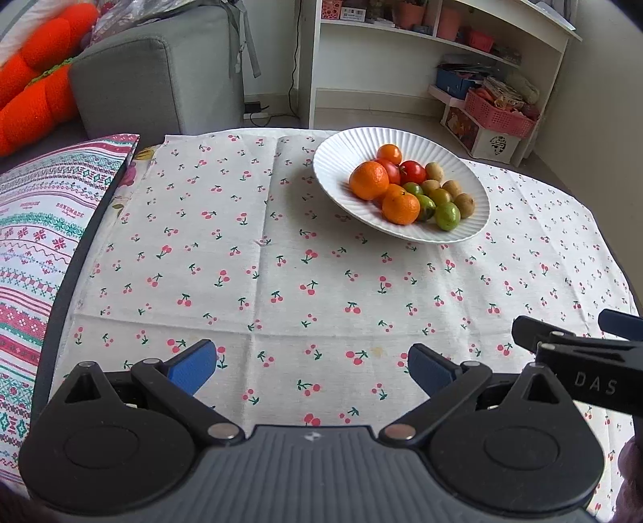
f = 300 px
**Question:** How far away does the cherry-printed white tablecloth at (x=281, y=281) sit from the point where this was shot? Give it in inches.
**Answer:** Approx. 10.8 in.

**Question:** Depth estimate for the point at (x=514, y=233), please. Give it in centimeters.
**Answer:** Approx. 33.9 cm.

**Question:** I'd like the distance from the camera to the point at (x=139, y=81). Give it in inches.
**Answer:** Approx. 12.2 in.

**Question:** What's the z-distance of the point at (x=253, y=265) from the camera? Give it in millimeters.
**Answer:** Approx. 282 mm.

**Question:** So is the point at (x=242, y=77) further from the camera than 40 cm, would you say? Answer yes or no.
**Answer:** Yes.

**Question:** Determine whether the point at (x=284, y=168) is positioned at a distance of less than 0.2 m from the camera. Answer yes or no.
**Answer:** No.

